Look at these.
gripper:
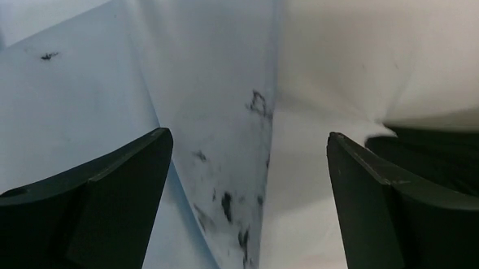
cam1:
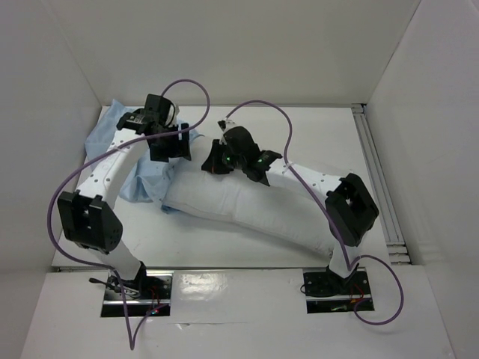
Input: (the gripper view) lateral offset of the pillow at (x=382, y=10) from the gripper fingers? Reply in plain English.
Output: Should be 2.8 inches right.
